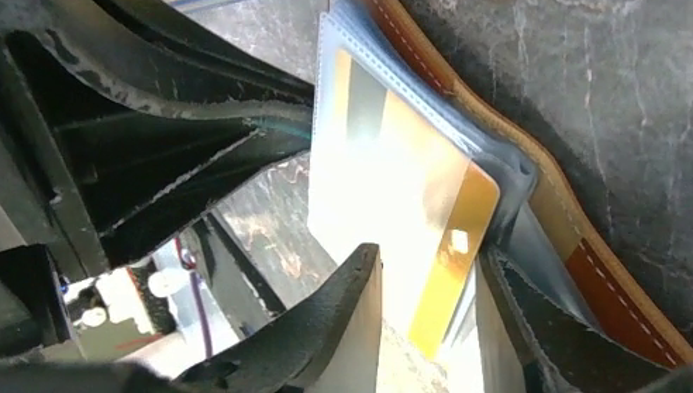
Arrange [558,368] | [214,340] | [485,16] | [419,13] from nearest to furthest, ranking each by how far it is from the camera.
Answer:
[558,368], [485,16], [419,13], [214,340]

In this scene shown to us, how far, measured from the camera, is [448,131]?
0.13 metres

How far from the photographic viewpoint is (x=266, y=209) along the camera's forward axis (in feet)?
1.09

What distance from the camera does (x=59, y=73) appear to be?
11.2cm

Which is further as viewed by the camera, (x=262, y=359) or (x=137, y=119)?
(x=137, y=119)

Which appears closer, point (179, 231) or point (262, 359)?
point (262, 359)

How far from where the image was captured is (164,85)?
12.6cm

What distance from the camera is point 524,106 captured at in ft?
0.40

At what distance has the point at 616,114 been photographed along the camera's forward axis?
0.330 feet

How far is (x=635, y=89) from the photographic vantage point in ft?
0.31

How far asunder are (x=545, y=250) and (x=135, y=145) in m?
0.10

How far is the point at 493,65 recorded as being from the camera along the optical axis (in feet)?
0.41

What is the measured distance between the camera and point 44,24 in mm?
87

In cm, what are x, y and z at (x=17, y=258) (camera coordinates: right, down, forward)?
(-6.7, 1.3, 13.6)

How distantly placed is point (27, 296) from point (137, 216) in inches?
1.32

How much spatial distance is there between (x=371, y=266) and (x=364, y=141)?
0.04 m

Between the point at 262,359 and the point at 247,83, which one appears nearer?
the point at 262,359

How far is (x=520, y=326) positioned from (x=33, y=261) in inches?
4.21

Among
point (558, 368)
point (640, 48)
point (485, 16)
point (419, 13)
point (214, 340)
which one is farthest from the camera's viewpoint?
point (214, 340)

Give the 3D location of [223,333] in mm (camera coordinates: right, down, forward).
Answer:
(-115, 131, 609)

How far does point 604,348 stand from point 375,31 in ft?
0.31

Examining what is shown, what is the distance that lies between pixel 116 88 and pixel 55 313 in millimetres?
68

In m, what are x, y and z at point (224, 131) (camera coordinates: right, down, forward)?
(-0.031, -0.017, 0.163)
